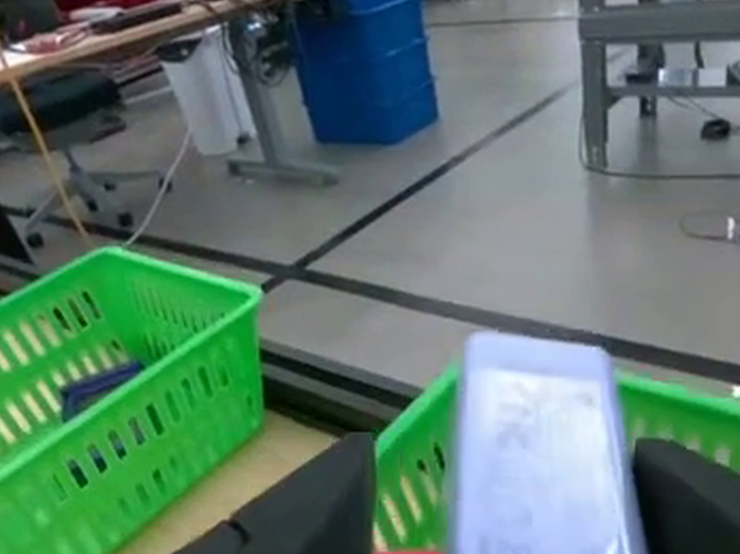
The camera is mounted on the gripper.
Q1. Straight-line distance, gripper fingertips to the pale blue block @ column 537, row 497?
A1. 23 mm

